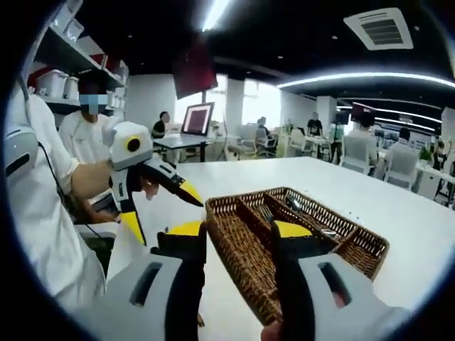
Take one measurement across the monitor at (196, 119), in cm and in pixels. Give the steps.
True size ≈ 21.2 cm
Edge pixels: (193, 134), (201, 103)
Size in pixels = √((201 − 193)² + (134 − 103)²) = 32 px
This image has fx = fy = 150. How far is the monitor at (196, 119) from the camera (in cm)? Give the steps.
Depth = focal length × true size / size in pixels = 150 × 21.2 / 32 = 99.4 cm
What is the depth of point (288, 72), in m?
3.630
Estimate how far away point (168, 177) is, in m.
0.226
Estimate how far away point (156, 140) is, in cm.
91.7
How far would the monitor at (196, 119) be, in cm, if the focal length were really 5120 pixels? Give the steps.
Depth = focal length × true size / size in pixels = 5120 × 21.2 / 32 = 3392.0 cm
